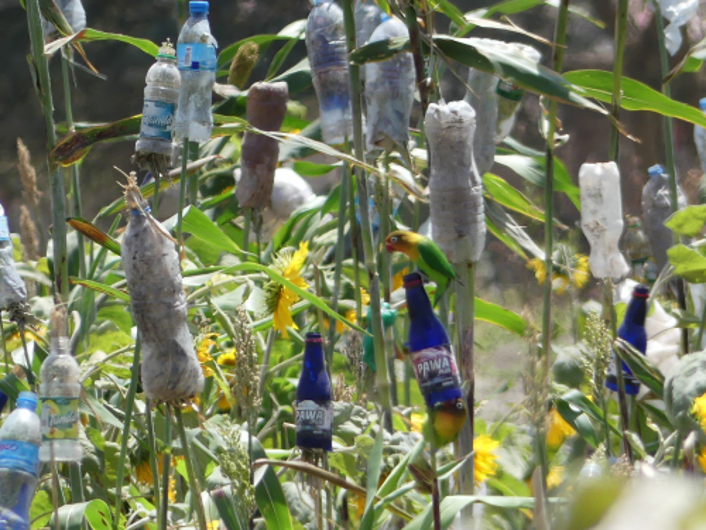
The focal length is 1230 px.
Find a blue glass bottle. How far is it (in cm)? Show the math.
Pixel: (429, 346)
Opposite edges: (410, 274), (444, 400)
Size in the image = √((444 − 410)² + (400 − 274)²) = 131 px
True size ≈ 18.8 cm
Distance from the camera = focal length × true size / size in the image = 1230 × 18.8 / 131 = 176.5 cm
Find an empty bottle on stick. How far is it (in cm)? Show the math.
Pixel: (60, 399)
Opposite edges: (58, 310), (61, 461)
Size in the image = √((61 − 58)² + (461 − 310)²) = 151 px
True size ≈ 22.8 cm
Distance from the camera = focal length × true size / size in the image = 1230 × 22.8 / 151 = 185.7 cm
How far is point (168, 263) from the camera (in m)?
1.747
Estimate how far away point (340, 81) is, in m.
2.354
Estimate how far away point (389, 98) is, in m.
2.130
